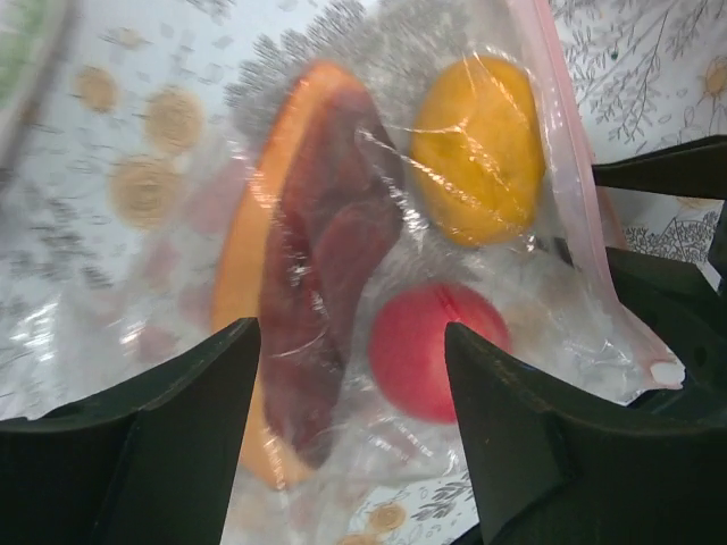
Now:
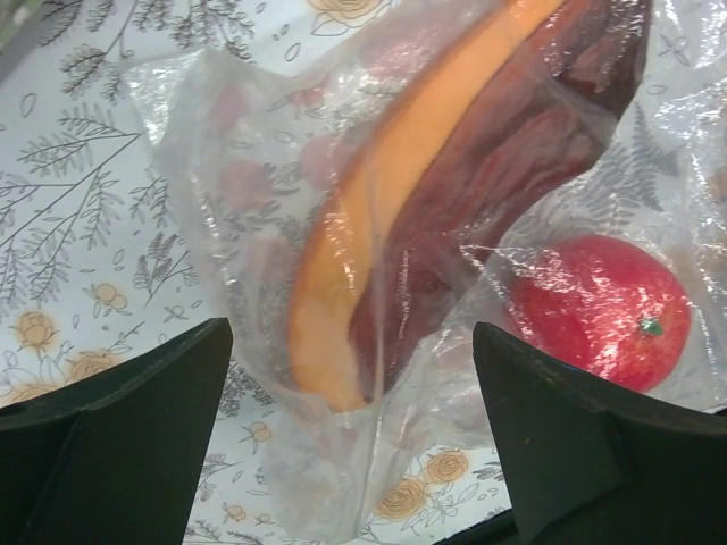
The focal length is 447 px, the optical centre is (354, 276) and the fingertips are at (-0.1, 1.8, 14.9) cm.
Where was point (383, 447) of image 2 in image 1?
[329, 510]
